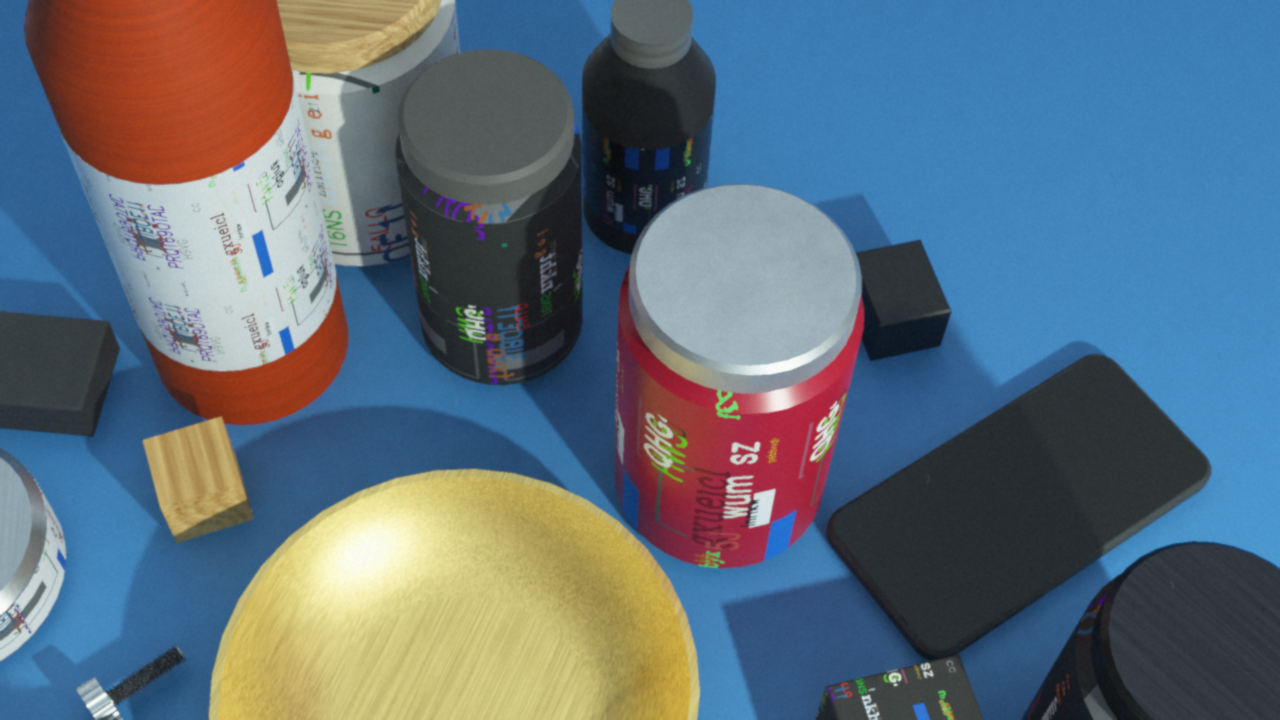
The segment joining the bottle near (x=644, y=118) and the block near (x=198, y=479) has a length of 0.209 meters.
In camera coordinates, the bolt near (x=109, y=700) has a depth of 0.586 meters.
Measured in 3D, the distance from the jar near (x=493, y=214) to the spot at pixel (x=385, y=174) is 0.090 meters.
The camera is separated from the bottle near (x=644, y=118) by 0.642 meters.
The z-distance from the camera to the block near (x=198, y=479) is 0.619 meters.
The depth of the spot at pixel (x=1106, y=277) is 0.712 meters.
